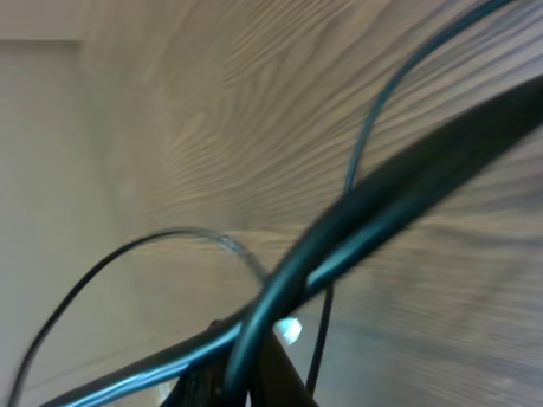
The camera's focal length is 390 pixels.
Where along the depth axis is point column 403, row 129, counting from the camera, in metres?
0.202 metres.
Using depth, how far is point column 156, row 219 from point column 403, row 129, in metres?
0.435 metres.
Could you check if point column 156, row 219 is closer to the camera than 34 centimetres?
No.
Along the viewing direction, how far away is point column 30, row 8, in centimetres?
54.6 centimetres.
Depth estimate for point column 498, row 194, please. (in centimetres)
17.3 centimetres.
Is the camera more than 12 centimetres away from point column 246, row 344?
No.
